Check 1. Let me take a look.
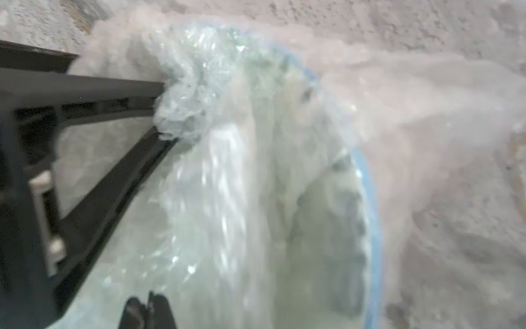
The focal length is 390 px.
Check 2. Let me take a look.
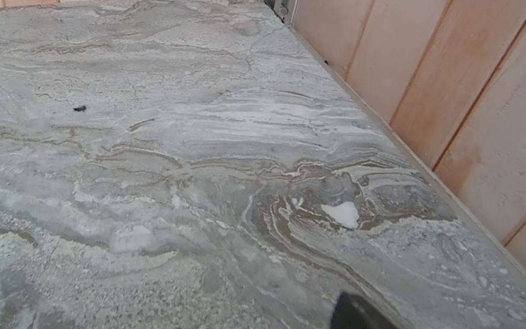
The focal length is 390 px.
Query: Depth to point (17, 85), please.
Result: ~29.7 centimeters.
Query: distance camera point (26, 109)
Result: ~28.0 centimeters.
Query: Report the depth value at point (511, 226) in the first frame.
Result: ~14.9 centimeters.
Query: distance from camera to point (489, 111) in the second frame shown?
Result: ~33.2 centimeters.
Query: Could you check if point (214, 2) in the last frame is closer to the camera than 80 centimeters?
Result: Yep.
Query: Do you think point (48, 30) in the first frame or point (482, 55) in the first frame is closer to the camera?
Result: Point (482, 55) in the first frame.
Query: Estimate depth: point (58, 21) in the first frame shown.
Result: ~19.7 centimeters.
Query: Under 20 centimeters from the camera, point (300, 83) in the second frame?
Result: Nope.
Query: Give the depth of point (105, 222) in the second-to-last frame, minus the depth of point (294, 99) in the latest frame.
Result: -24.3 centimeters.
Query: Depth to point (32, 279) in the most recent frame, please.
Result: ~20.0 centimeters.
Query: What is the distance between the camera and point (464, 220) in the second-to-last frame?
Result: ~15.1 centimeters.
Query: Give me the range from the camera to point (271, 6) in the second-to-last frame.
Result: ~17.0 centimeters.
